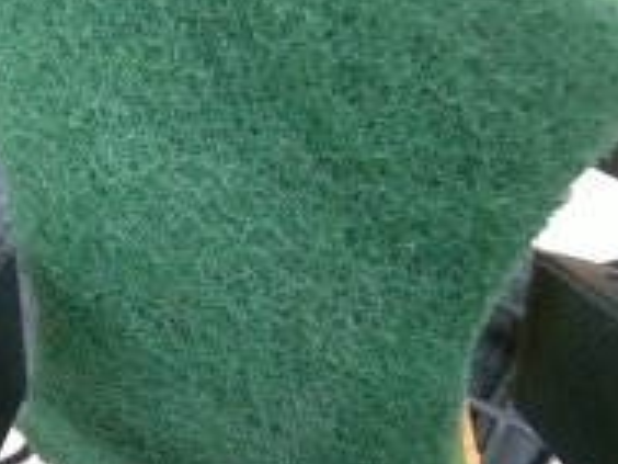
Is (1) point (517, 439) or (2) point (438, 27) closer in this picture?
(2) point (438, 27)

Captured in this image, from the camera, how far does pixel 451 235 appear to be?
0.261 feet

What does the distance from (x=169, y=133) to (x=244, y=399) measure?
4.1 centimetres

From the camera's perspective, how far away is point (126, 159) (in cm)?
7.5

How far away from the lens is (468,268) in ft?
0.263

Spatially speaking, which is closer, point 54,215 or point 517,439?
point 54,215

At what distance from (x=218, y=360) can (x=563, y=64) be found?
0.176 feet

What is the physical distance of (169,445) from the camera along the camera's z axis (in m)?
0.099

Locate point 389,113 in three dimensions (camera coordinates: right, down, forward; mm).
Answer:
(7, -11, 70)

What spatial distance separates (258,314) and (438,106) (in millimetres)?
33

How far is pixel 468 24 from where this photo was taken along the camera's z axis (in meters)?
0.071

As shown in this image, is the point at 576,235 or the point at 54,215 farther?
the point at 576,235

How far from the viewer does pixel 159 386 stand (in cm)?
8.9

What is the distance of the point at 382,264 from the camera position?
0.272ft

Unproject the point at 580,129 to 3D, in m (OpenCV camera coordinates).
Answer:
(0.026, -0.010, 0.075)

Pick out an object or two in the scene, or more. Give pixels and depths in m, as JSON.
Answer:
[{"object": "green scouring sponge", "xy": [290, 172], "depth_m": 0.080}]

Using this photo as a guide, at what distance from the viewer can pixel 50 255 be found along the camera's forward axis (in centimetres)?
8.4
